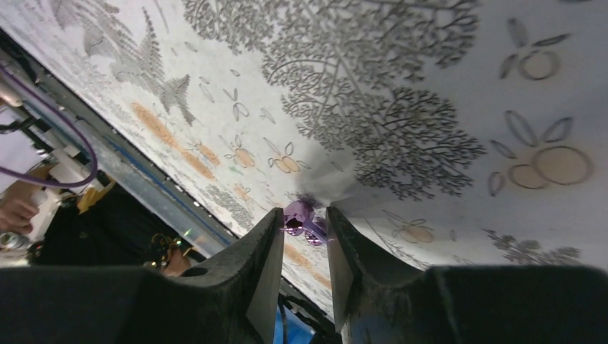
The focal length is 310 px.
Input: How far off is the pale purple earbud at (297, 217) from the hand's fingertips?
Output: 0.9 centimeters
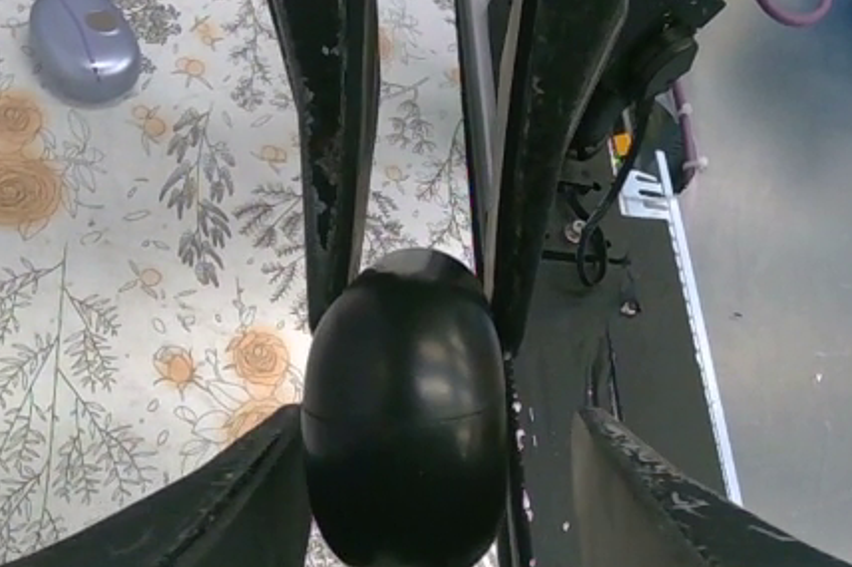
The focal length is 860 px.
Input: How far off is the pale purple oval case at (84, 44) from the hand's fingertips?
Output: 36.2 centimeters
